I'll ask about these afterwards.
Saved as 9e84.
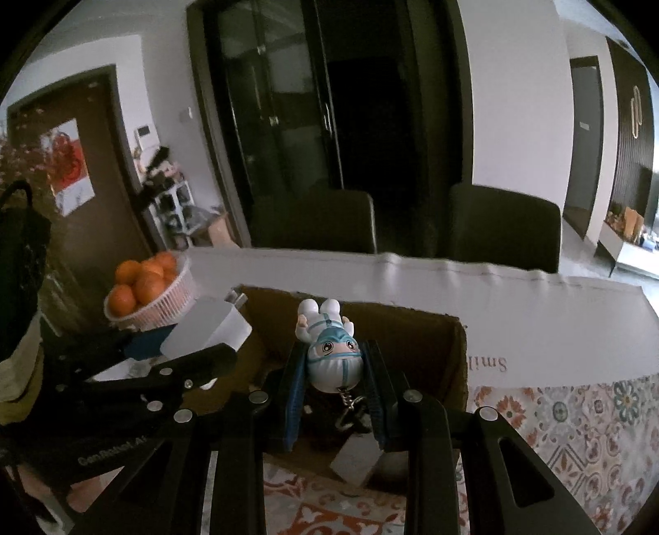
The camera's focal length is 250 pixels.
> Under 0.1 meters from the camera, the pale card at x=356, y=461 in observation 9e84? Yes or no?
no
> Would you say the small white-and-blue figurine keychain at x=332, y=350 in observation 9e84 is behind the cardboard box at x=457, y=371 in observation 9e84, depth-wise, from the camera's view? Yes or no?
no
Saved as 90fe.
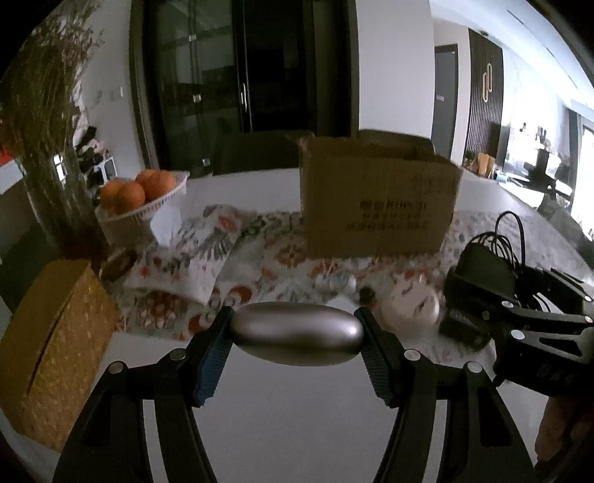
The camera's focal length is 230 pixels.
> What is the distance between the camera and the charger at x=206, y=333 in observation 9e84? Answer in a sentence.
It's about 0.136 meters away.
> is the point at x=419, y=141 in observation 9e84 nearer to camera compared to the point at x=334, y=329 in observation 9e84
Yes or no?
no
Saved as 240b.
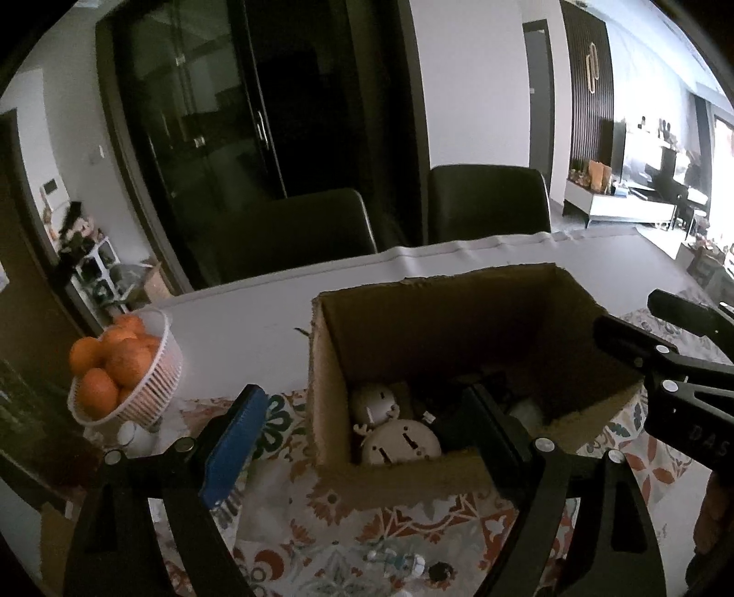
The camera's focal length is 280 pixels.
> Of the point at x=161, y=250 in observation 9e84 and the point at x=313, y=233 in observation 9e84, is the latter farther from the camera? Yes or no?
no
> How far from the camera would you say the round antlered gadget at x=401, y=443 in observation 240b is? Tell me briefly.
Somewhere near 0.226 meters.
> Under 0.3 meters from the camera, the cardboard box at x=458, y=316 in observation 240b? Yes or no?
yes
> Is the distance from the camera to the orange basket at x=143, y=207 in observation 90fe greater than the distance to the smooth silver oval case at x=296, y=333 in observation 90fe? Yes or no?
yes
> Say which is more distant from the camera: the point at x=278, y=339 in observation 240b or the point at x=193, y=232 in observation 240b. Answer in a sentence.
It would be the point at x=193, y=232 in observation 240b.
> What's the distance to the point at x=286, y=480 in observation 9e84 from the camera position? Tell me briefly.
0.222 meters from the camera.
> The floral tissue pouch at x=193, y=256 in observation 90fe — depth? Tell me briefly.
About 0.268 meters from the camera.
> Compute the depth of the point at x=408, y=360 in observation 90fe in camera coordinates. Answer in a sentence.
The depth is 0.066 meters.
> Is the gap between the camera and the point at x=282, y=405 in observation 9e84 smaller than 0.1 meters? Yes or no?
yes
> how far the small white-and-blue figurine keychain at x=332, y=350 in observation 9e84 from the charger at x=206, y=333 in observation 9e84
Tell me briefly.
~0.082 meters
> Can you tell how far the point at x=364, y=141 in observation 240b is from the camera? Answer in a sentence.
That's 1.266 meters.
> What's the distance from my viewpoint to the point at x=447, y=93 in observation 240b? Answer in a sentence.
That's 0.949 meters.
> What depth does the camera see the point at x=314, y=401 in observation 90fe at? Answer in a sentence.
The point at x=314, y=401 in observation 90fe sits about 0.179 meters away.
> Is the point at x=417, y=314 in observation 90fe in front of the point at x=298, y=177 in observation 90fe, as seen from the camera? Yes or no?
yes
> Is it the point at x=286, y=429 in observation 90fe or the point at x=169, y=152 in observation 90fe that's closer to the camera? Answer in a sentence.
I'd say the point at x=286, y=429 in observation 90fe.
